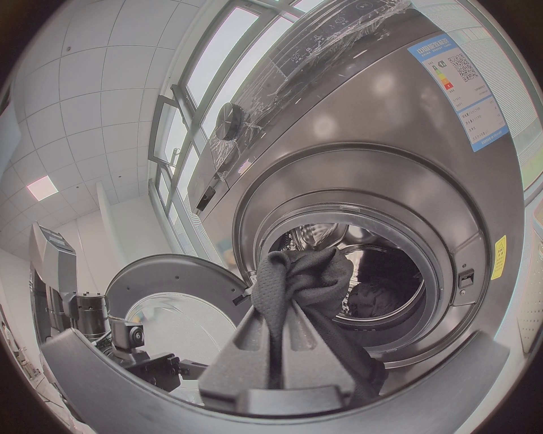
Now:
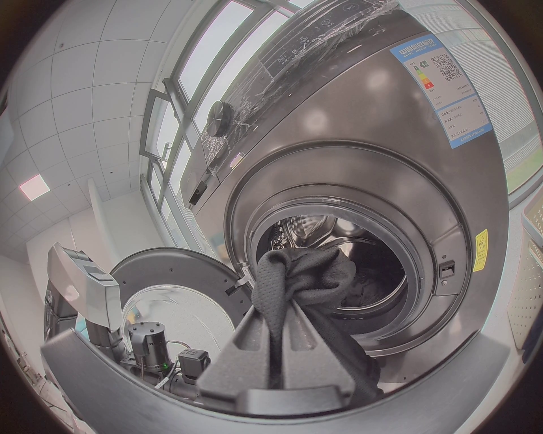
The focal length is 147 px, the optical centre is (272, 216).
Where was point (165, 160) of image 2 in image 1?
[173, 166]
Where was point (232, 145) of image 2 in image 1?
[241, 149]
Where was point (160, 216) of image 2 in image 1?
[167, 222]
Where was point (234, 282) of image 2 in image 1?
[242, 292]
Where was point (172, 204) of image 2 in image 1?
[180, 210]
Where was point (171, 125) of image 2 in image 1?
[179, 131]
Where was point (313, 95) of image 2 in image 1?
[330, 94]
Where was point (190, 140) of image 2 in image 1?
[198, 145]
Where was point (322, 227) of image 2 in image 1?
[332, 234]
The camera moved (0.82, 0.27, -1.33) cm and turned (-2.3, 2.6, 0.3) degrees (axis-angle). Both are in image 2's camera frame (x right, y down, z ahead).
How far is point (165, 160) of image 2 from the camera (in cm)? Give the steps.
In image 1: (173, 166)
Lens distortion: too large to triangulate
Depth ~ 210.0 cm
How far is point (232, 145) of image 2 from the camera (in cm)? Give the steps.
In image 1: (241, 149)
Lens distortion: too large to triangulate
Depth ~ 20.9 cm
